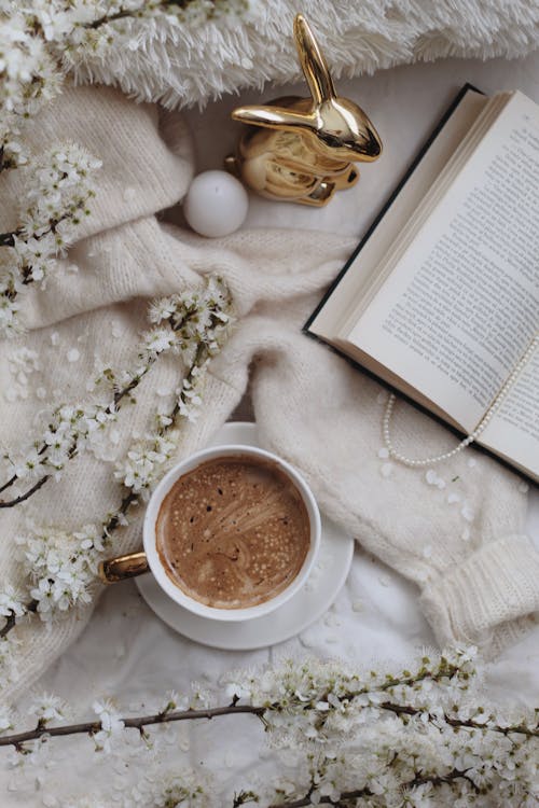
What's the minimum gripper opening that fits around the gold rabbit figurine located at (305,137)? 9.6 cm
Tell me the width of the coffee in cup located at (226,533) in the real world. 11.5 cm
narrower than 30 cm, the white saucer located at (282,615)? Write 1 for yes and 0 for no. 1
